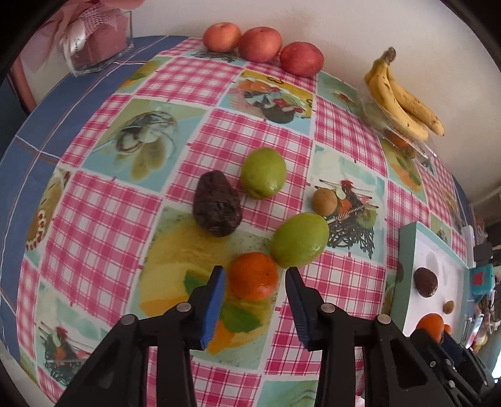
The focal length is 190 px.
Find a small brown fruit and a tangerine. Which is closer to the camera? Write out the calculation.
Small brown fruit: pixel (324, 199), depth: about 16.5 cm
Tangerine: pixel (253, 274), depth: about 12.4 cm
Depths: 12.4 < 16.5
Closer to the camera: tangerine
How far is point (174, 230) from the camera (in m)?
0.149
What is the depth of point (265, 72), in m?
0.246
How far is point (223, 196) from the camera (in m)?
0.133
